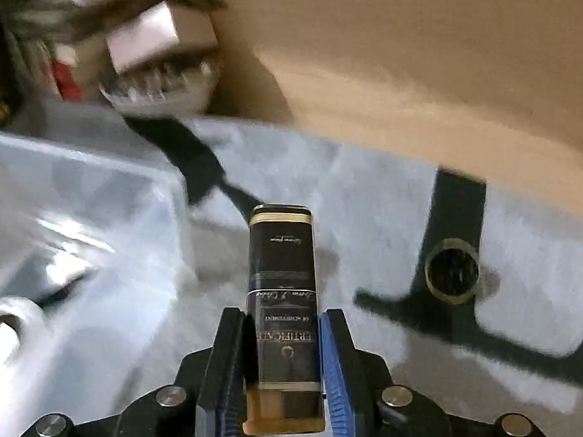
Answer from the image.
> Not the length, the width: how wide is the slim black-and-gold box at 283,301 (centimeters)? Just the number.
2.1
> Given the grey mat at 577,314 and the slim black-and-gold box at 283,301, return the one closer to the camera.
slim black-and-gold box
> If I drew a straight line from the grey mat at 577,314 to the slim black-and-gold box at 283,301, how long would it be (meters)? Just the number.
0.208
